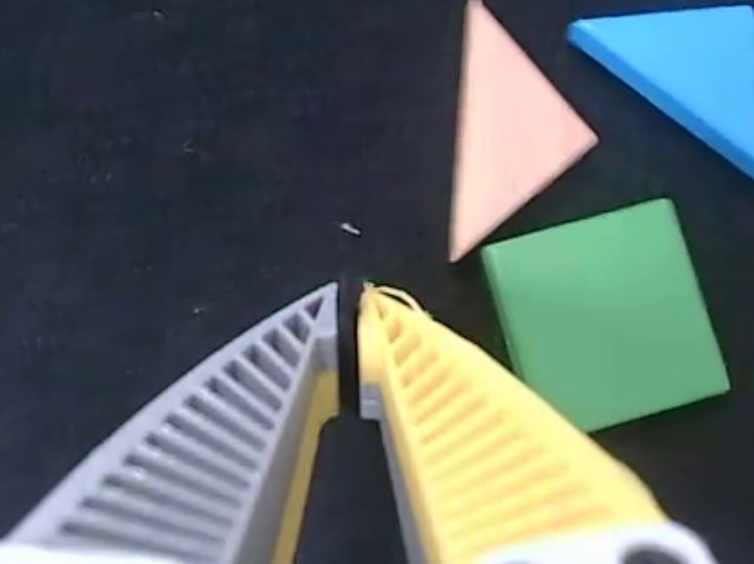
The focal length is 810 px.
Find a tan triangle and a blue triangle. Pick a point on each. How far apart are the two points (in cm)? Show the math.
Tan triangle: at (510, 131), depth ~ 14.6 cm
Blue triangle: at (697, 77), depth ~ 14.9 cm
Offset in the image plane ~ 3.6 cm
Depth offset = 14.9 - 14.6 = 0.3 cm
Straight-line distance = sqrt(offset in the image plane**2 + depth offset**2) = sqrt(3.6**2 + 0.3**2) = 3.6 cm
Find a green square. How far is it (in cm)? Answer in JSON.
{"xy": [606, 311], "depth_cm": 14.1}
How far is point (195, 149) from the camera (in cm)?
15.2
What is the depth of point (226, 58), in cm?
15.5
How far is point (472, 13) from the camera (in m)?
0.15
